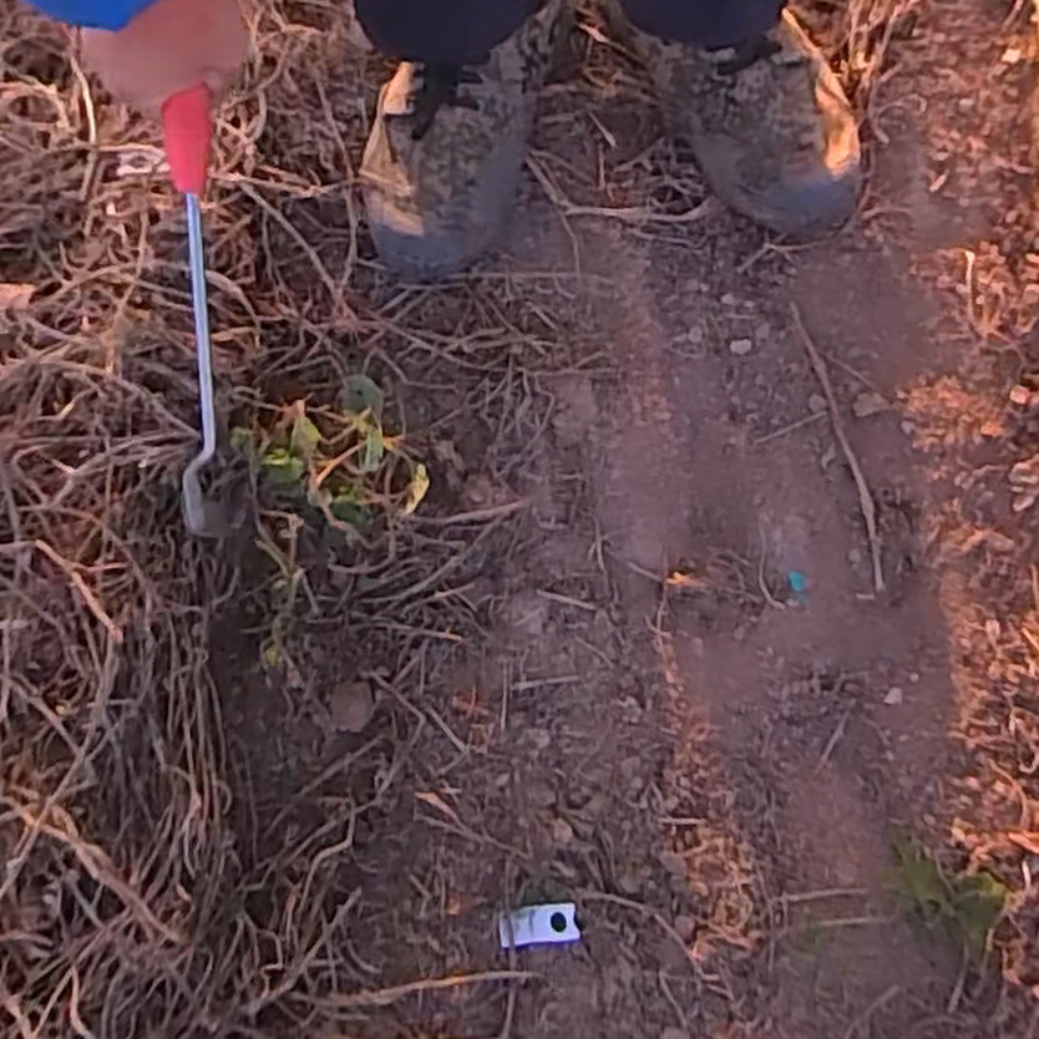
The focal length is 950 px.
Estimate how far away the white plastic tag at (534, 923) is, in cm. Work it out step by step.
Edge pixels: (497, 930), (577, 921)
Actual size ~ 4.8 cm
Size in pixels = sqrt((577 - 497)**2 + (930 - 921)**2) = 81 px
Depth = focal length * actual size / size in pixels = 950 * 4.8 / 81 = 56.3 cm
